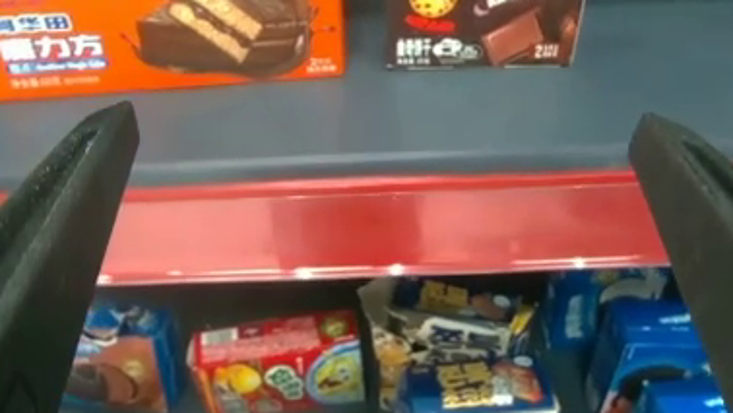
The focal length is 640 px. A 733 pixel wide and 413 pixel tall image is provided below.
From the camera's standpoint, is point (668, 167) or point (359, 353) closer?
point (668, 167)

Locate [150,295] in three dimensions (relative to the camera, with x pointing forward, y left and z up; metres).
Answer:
(0.576, 0.198, -0.082)

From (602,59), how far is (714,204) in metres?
0.214

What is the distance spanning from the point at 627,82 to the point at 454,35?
79 millimetres

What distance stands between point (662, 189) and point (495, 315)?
39.8cm

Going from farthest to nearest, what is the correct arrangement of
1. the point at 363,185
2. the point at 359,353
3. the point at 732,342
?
the point at 359,353 → the point at 363,185 → the point at 732,342

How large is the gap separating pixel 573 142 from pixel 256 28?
13.9 cm

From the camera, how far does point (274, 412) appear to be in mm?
590

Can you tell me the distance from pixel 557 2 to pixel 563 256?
0.109 metres

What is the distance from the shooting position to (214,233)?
24.6 centimetres

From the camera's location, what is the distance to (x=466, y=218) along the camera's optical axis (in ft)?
0.810

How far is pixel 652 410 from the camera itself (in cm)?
47.9

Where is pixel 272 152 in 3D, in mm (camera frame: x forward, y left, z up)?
(249, 37, 22)

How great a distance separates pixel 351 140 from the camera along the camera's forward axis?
254 millimetres

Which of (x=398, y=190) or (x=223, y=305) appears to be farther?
(x=223, y=305)

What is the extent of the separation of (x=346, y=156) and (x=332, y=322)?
0.346m

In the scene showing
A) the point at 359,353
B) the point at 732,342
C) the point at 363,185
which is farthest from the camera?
the point at 359,353

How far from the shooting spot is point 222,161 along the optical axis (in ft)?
0.805

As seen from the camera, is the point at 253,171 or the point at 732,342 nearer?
the point at 732,342

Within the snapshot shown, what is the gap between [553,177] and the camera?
0.246 metres

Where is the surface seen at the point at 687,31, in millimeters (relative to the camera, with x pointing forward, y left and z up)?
(314, -158, 86)

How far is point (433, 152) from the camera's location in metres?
0.249

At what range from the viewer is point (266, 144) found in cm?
25.2
